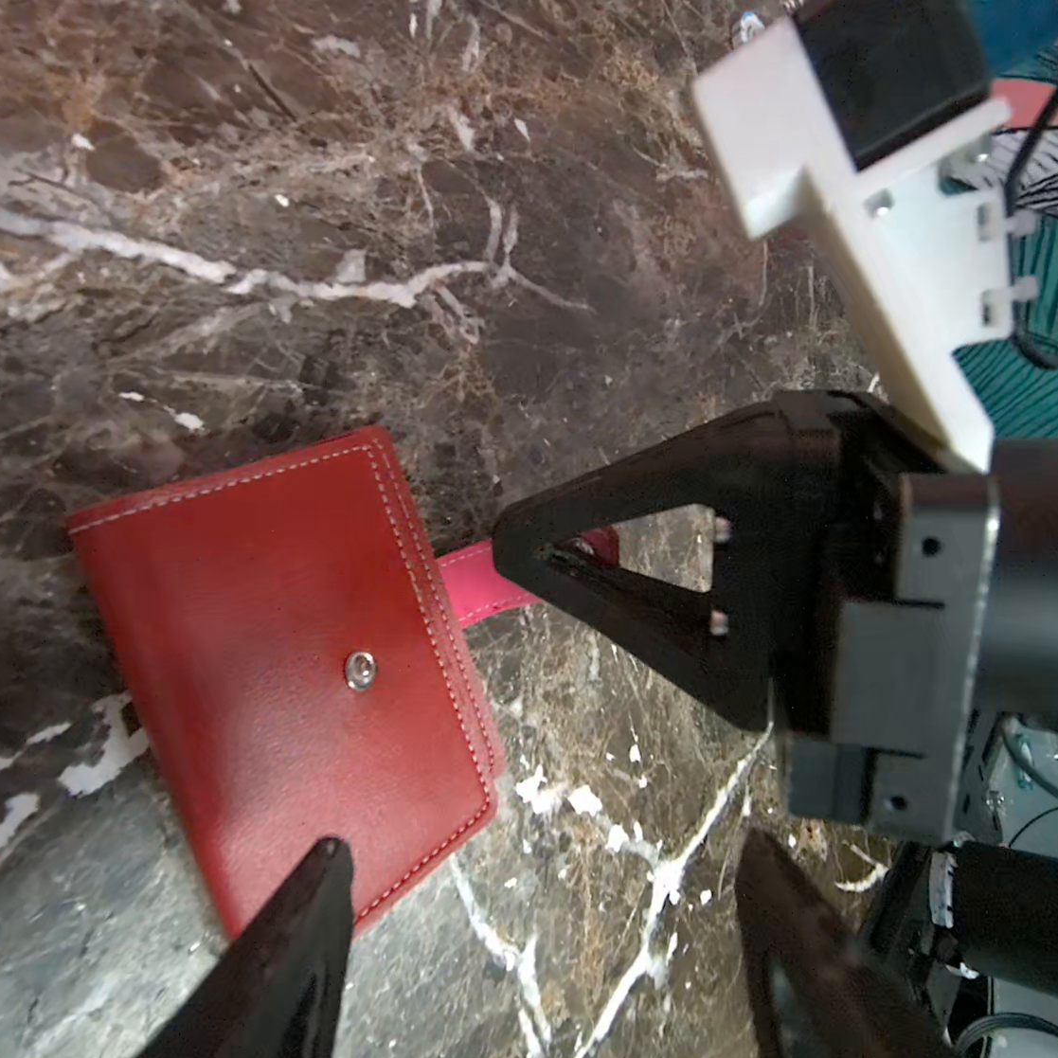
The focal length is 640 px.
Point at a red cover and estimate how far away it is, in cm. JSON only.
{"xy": [269, 567], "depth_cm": 14.9}
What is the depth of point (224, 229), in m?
0.17
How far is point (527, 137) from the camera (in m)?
0.25
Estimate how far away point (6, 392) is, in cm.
13.4
